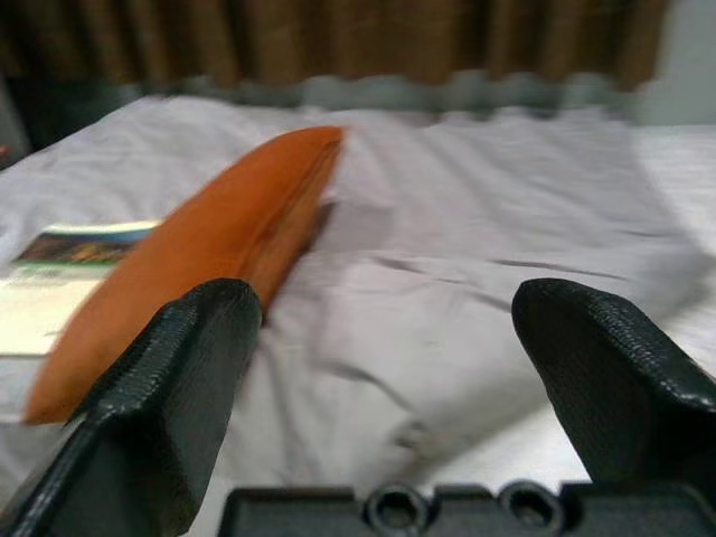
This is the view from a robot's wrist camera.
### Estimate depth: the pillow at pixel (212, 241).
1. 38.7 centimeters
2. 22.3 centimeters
1. 38.7 centimeters

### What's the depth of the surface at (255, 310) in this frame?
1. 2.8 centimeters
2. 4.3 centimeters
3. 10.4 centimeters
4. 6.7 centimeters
3. 10.4 centimeters

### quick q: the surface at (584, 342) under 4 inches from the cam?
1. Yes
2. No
1. Yes

